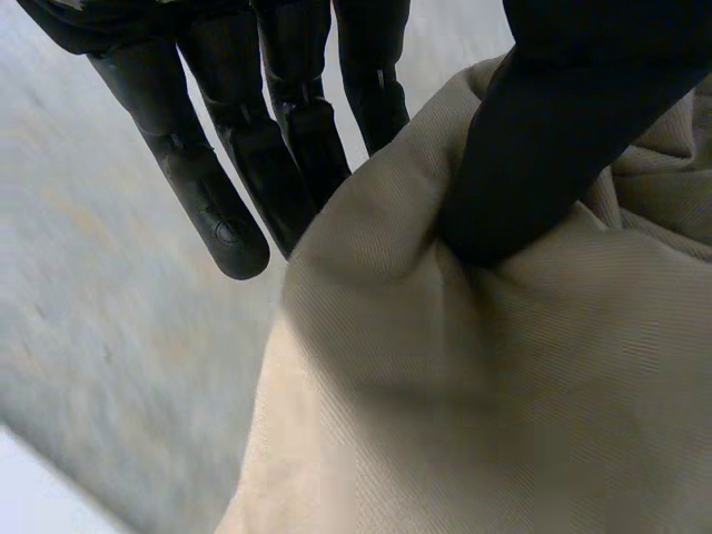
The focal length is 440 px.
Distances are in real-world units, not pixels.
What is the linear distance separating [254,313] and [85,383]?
203 millimetres

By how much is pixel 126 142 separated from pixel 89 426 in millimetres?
329

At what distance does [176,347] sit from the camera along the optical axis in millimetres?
492

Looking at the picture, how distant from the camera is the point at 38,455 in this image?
0.47 metres

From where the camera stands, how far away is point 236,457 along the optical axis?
1.577 ft

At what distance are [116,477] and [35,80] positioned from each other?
47.7cm

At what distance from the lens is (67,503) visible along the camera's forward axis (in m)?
0.46

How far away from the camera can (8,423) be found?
0.48 metres

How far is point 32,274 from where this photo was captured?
0.50 metres

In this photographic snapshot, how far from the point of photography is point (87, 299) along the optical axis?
0.50 metres

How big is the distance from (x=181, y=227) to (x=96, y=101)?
0.625 feet

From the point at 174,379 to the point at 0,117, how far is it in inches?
14.89

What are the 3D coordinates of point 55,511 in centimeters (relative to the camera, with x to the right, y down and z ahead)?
(-31.0, 24.7, 44.5)

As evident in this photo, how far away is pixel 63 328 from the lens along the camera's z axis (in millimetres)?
491

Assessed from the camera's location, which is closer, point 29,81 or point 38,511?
point 38,511

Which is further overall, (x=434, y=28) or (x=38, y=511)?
(x=434, y=28)

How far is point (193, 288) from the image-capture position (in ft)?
1.64

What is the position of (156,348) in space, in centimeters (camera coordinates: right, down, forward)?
(-22.7, 8.8, 49.1)

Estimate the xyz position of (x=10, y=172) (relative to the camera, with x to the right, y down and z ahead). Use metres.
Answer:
(-0.408, -0.115, 0.510)

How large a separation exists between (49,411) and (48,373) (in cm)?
4.1
